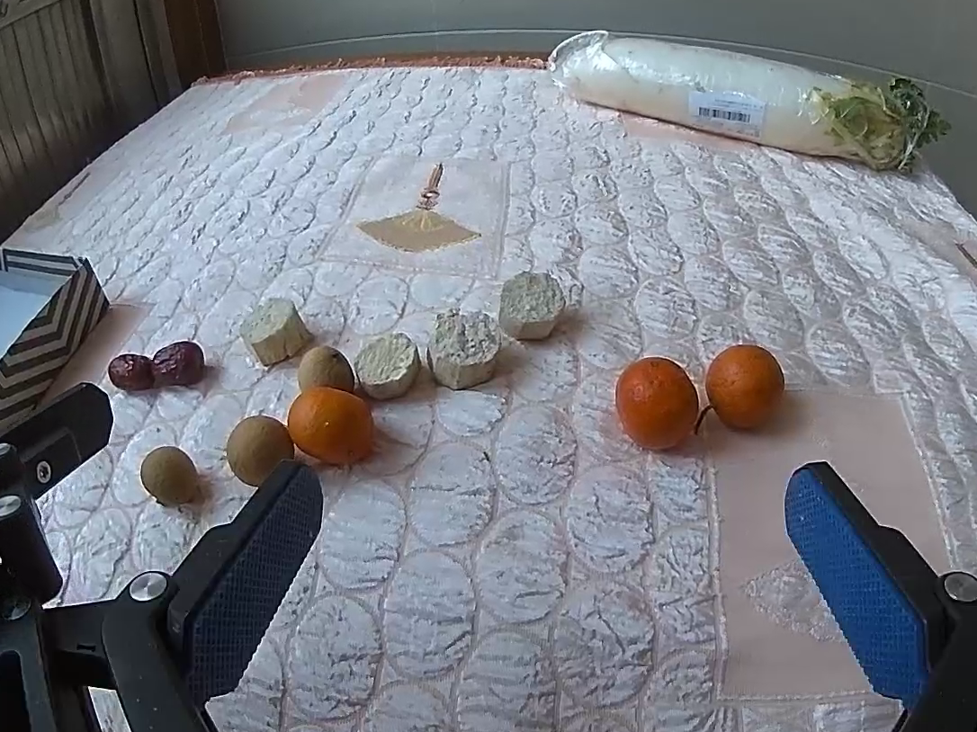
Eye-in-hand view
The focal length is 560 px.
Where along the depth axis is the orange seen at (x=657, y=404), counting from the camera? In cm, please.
19.1
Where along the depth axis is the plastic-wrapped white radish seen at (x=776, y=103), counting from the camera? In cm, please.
37.7
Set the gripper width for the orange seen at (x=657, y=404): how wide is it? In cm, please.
3.0
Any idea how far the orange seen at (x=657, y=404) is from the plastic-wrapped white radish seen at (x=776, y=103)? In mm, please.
301
